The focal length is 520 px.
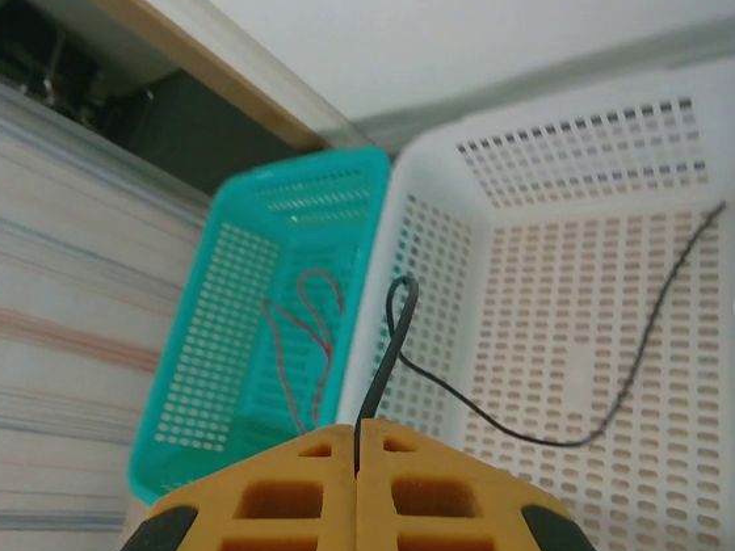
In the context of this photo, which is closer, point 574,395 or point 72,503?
point 574,395

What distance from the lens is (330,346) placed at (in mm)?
547

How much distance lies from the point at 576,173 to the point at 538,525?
382 mm

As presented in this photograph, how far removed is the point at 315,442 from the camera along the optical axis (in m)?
0.08

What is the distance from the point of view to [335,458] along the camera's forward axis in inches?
3.03

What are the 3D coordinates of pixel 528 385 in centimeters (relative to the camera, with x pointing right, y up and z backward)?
(12.4, -8.4, -40.3)

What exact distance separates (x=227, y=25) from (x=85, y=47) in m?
3.58

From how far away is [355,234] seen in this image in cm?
58.0

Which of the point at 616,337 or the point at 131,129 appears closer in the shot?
the point at 616,337

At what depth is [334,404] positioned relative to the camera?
386mm

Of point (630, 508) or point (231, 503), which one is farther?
point (630, 508)

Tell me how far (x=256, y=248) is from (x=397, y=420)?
31.4cm

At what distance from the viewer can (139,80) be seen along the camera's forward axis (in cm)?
362.1

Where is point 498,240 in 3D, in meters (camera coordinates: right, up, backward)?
(0.117, 0.031, -0.465)

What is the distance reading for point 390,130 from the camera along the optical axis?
0.64 metres

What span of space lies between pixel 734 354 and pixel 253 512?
0.35 meters

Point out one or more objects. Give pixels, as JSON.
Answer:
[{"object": "black cable", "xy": [387, 354]}]

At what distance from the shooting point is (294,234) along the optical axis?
2.115 feet
